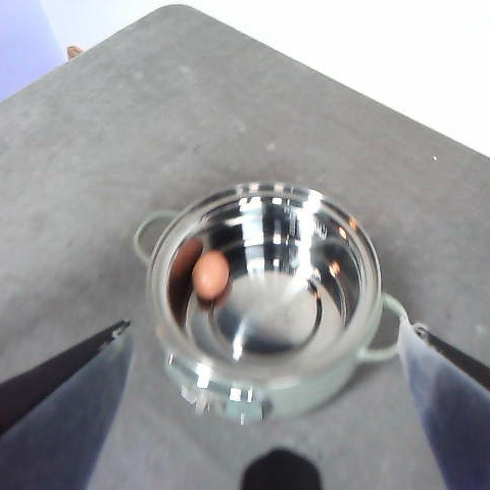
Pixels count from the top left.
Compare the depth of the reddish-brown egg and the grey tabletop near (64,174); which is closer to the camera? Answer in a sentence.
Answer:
Looking at the reddish-brown egg and the grey tabletop, what sits nearer the lens is the reddish-brown egg.
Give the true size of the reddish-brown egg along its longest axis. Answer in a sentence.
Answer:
In the real world, the longest dimension of the reddish-brown egg is about 62 millimetres.
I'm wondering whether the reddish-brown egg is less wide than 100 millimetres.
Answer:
yes
